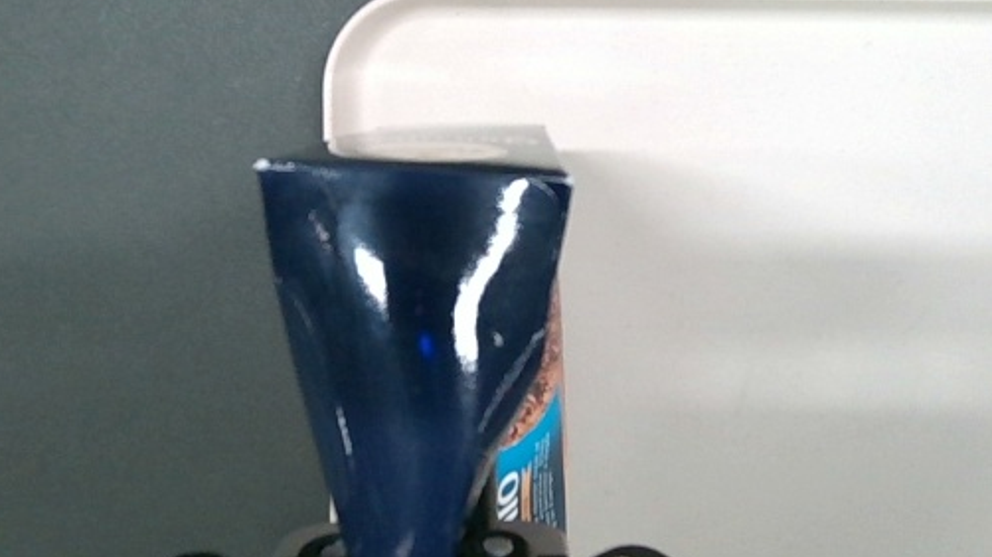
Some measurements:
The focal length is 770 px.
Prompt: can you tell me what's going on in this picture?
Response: a glossy dark blue package is being held at the gripper, in front of a white tray on a dark grey surface.

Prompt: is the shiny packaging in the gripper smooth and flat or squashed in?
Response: squashed in

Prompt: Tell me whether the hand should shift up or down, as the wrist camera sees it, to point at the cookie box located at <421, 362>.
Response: up

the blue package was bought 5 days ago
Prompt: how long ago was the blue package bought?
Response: 5 days ago

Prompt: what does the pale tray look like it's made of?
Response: plastic, by the look of it

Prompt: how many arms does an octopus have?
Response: eight

